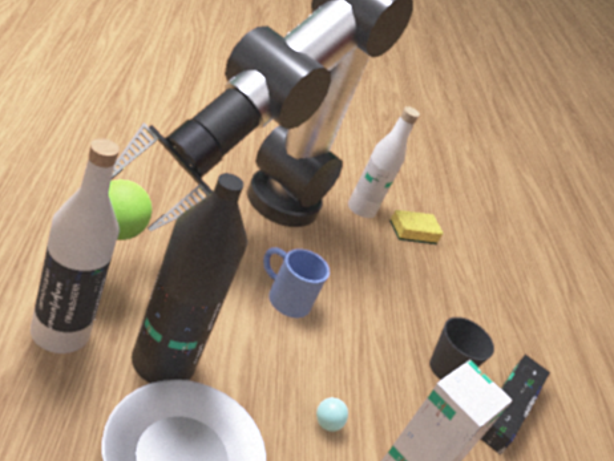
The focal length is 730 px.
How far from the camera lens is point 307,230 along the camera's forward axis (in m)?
1.315

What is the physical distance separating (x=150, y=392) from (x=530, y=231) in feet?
3.266

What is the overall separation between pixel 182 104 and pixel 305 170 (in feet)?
1.290

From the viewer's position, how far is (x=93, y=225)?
0.817m

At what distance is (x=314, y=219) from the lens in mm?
1328

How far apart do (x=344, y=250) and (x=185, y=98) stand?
1.606ft

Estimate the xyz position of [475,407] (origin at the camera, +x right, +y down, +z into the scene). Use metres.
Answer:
(0.188, 0.198, 0.821)

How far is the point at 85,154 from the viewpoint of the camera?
1.252 meters

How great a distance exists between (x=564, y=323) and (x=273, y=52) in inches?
30.51

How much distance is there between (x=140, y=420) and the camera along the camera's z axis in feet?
2.918

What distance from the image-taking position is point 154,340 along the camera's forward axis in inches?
35.58

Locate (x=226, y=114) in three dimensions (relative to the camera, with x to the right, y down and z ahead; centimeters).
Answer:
(-11.1, -16.0, 99.9)

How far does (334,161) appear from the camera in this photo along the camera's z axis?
1253 mm

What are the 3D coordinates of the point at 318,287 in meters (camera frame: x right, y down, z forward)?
(0.017, 0.086, 1.102)

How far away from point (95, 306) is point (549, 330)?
84.2cm

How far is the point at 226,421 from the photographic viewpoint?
93.0cm

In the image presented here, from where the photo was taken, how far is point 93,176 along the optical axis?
0.789 metres
